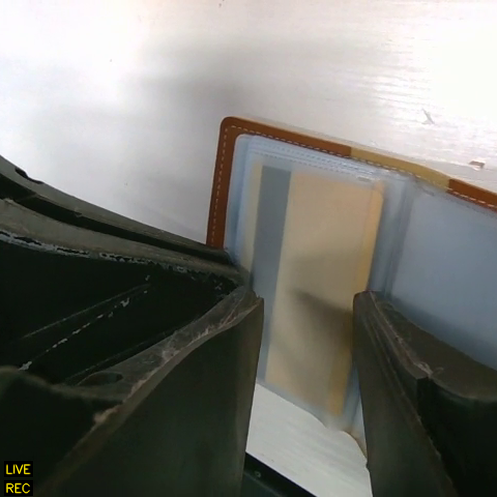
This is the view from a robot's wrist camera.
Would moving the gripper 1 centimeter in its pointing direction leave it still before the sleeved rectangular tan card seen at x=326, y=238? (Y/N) Y
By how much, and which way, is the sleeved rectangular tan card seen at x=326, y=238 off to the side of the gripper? 0.7 centimeters right
